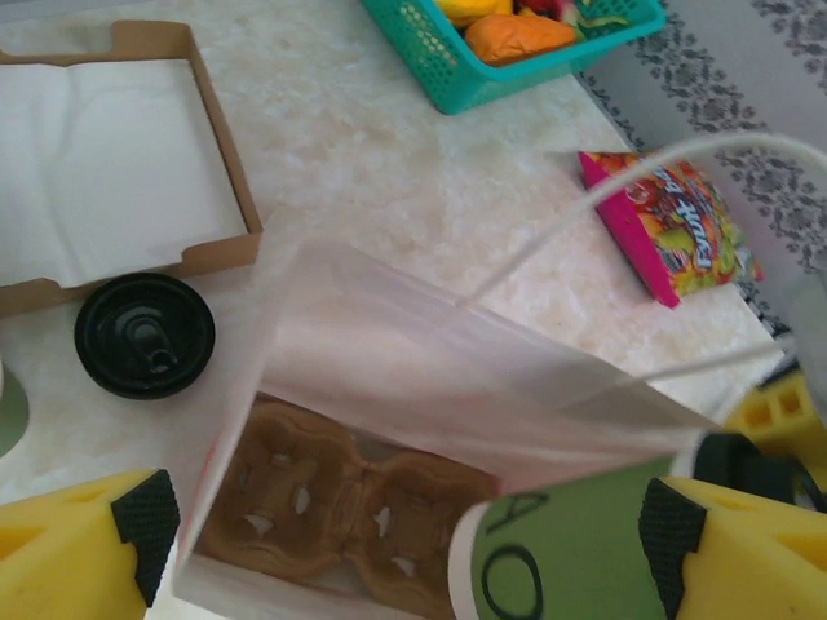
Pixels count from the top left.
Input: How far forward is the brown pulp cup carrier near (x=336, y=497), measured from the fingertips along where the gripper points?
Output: About 7.9 in.
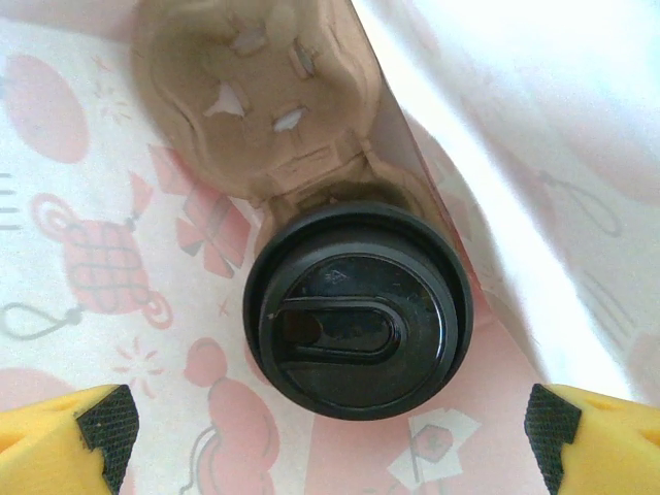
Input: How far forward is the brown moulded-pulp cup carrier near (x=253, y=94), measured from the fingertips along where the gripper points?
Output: About 6.2 in.
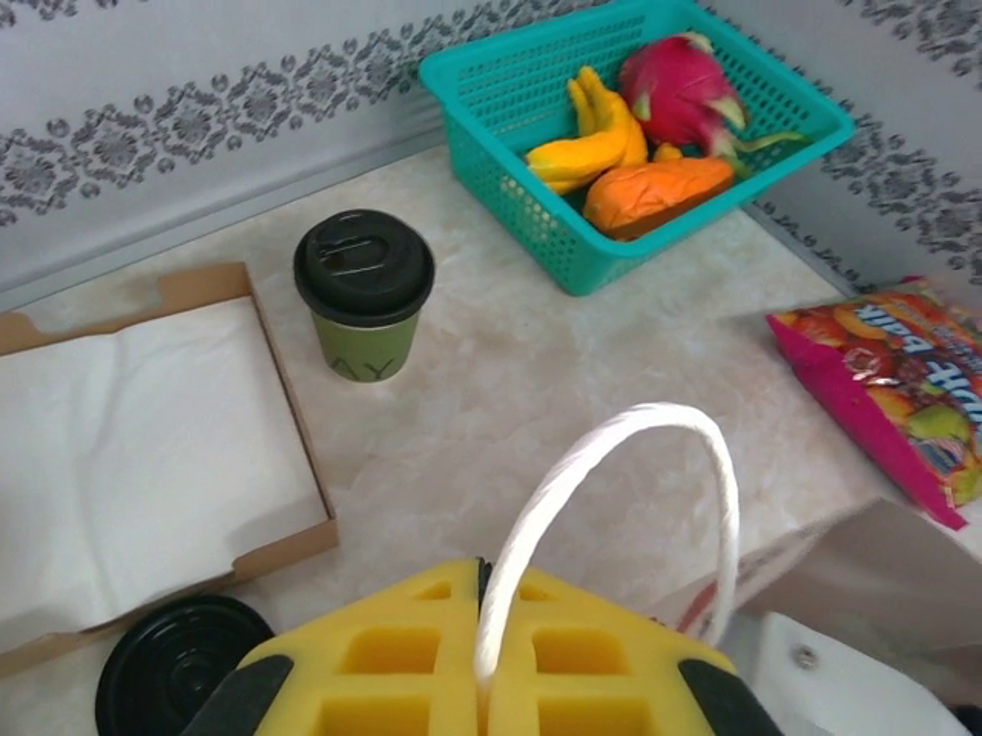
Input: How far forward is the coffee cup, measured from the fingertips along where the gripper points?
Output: About 10.7 in.
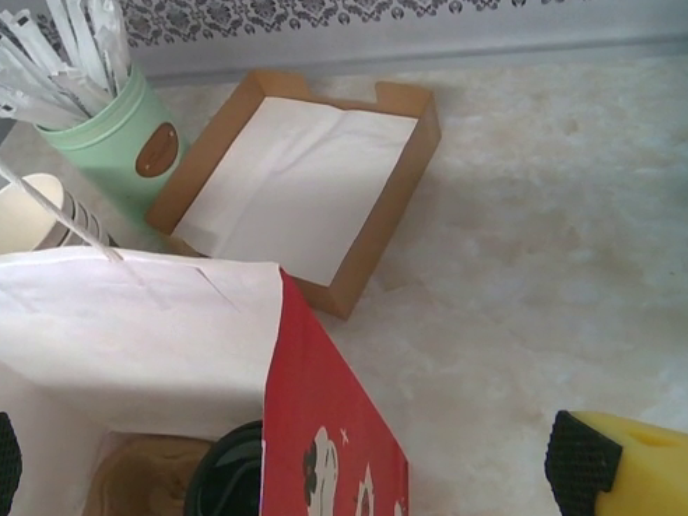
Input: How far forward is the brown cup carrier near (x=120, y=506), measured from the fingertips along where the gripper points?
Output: About 7.7 in.
